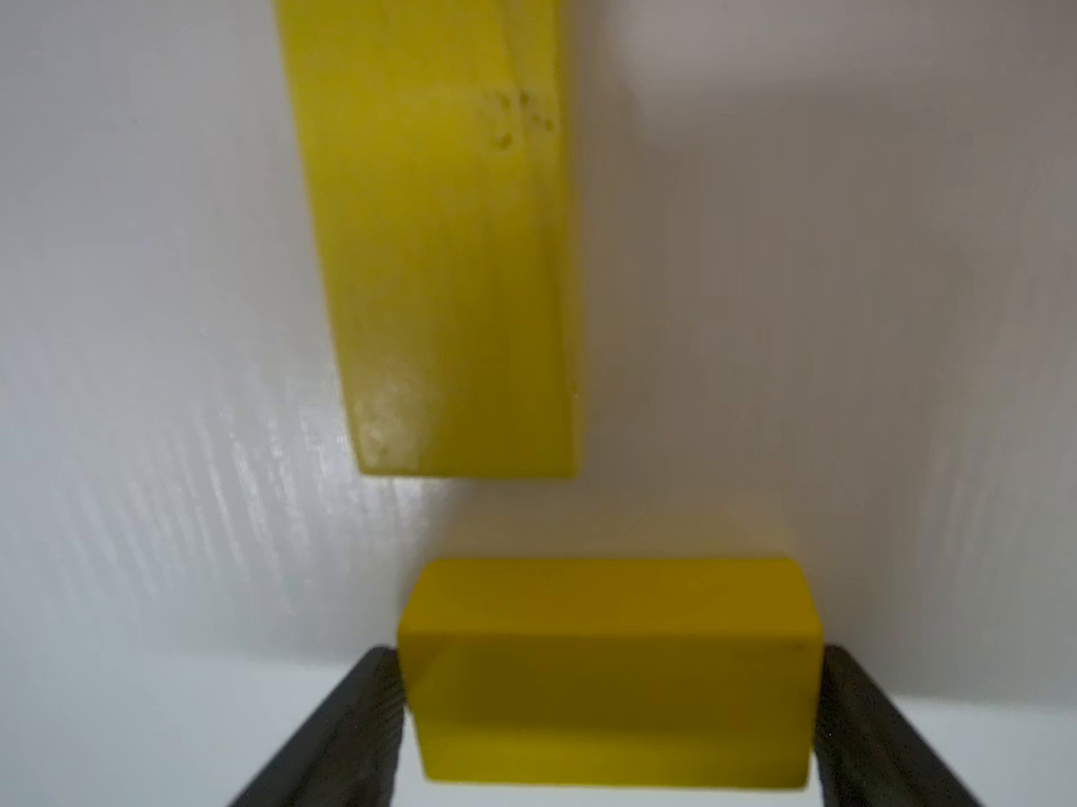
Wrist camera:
How far are the short yellow block at (609, 710) and the long yellow block at (436, 169) from each other? [cm]
~7 cm
how long is the short yellow block at (609, 710) actually, not in the image
[cm]
~6 cm
